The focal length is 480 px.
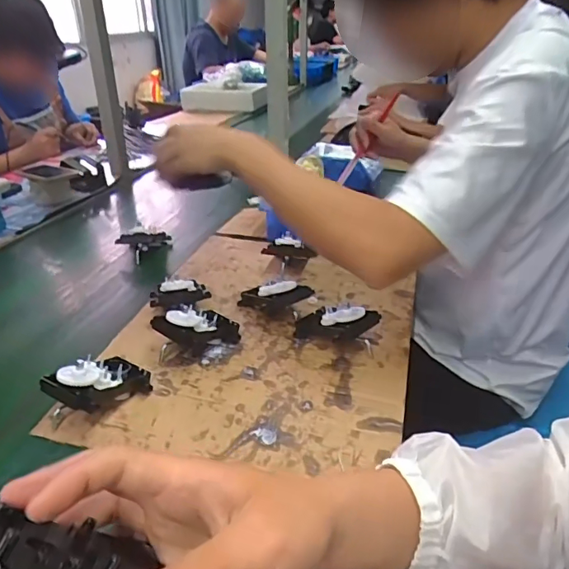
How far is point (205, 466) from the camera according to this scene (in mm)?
246

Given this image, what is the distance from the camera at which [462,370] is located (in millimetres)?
797

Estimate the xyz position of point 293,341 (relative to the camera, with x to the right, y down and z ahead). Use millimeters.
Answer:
(12, 76, 642)

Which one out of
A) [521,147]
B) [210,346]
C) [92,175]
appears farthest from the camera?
[92,175]

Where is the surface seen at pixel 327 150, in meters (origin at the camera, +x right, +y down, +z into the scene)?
(0.115, -0.356, 1.279)

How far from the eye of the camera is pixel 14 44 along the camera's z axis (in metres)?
1.672

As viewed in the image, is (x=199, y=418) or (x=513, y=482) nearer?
(x=513, y=482)

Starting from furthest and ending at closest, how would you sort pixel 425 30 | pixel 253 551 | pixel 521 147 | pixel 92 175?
pixel 92 175
pixel 425 30
pixel 521 147
pixel 253 551

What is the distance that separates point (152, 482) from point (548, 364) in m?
0.749

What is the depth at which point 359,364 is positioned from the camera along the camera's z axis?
60.4cm

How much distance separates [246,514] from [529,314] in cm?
65.0

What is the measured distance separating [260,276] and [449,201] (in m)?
0.373

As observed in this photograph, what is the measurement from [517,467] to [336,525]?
16.1 cm

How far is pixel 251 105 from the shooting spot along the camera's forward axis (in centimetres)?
253.1

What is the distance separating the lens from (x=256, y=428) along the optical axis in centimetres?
51.0

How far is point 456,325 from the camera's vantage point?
756mm

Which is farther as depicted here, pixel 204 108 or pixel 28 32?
pixel 204 108

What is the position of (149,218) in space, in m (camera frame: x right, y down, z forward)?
(-0.400, -0.197, 1.429)

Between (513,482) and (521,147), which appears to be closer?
(513,482)

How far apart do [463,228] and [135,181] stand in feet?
3.547

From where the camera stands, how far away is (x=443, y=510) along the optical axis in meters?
0.305

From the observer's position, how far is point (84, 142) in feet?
5.964

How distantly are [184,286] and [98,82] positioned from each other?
0.954 metres
